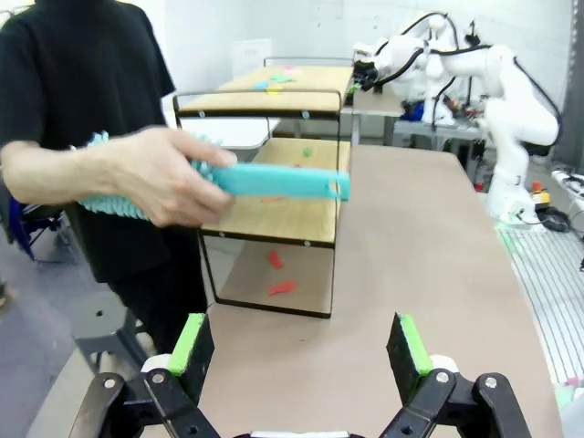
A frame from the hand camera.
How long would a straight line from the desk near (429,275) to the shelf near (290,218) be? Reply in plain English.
About 31 cm apart.
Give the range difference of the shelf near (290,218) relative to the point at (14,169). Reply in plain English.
It's 19 cm deeper.
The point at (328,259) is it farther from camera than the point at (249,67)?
No.
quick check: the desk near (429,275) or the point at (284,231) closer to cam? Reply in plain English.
The point at (284,231) is in front.
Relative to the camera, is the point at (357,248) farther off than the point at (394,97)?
No.
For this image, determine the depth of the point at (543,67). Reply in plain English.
Looks like 274 cm.
